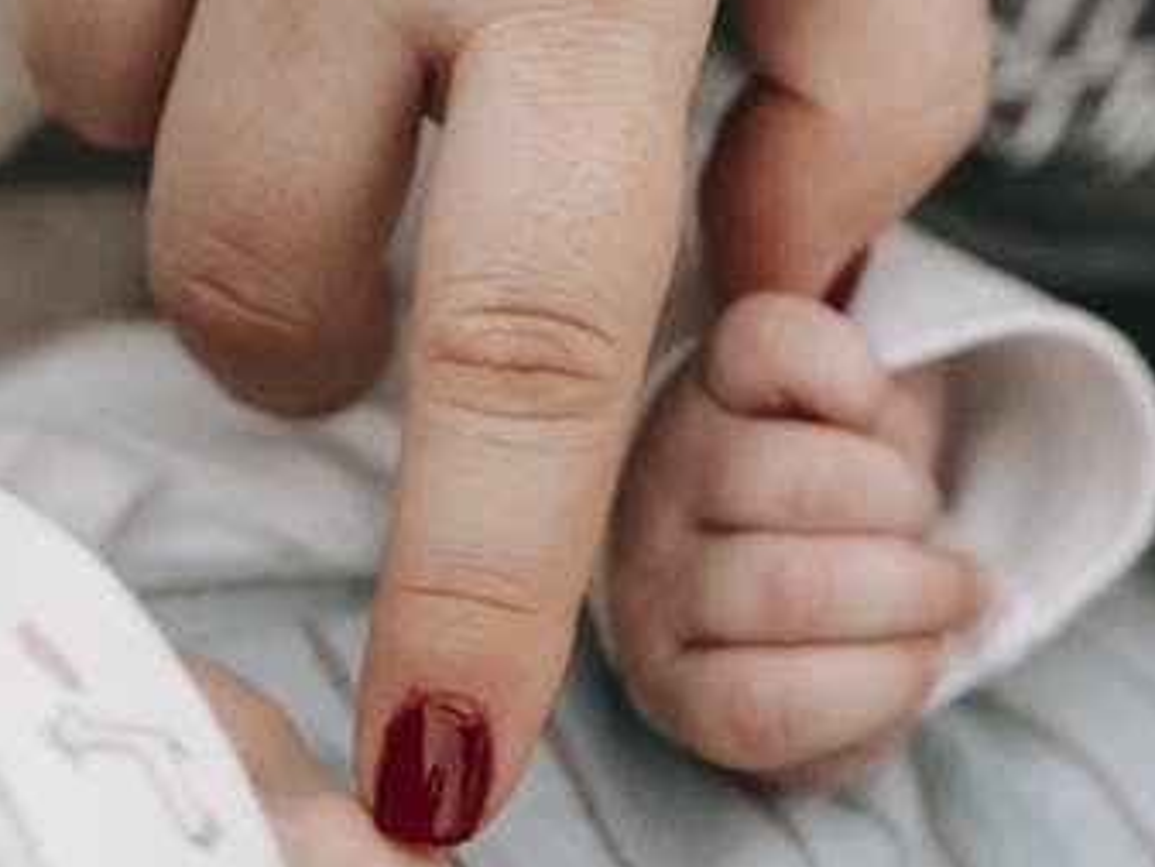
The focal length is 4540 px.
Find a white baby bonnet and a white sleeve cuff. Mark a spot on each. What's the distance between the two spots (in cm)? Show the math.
White baby bonnet: pixel (42, 783), depth ≈ 41.4 cm
White sleeve cuff: pixel (1023, 440), depth ≈ 57.7 cm
Difference across the image ≈ 11.8 cm
Depth difference = 57.7 − 41.4 = 16.3 cm
Straight-line distance = √(difference across the image² + depth difference²) = √(11.8² + 16.3²) = 20.1 cm
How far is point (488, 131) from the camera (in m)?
0.432
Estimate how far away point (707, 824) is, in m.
0.539
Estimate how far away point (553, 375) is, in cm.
43.3
